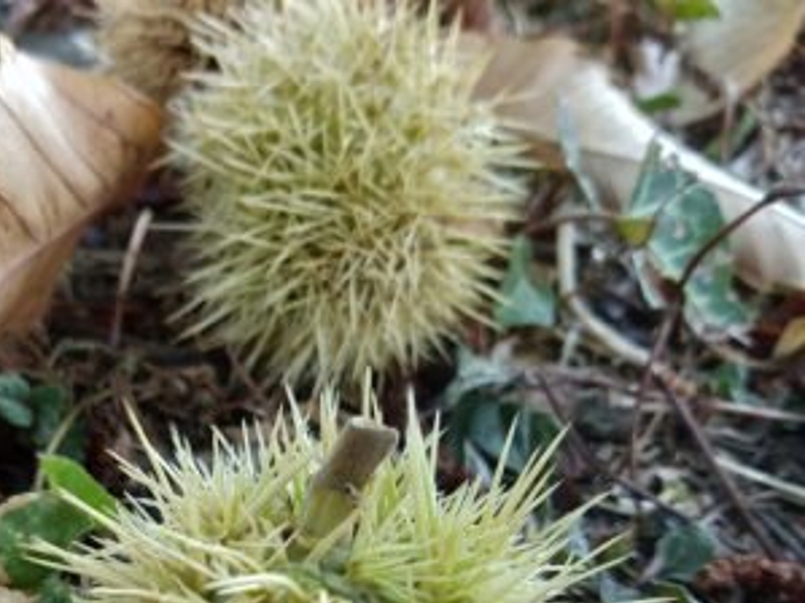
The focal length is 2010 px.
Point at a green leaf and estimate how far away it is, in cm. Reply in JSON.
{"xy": [685, 240], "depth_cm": 33.7}
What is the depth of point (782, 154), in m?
0.385
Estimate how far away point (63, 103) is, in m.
0.321
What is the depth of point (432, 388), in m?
0.337
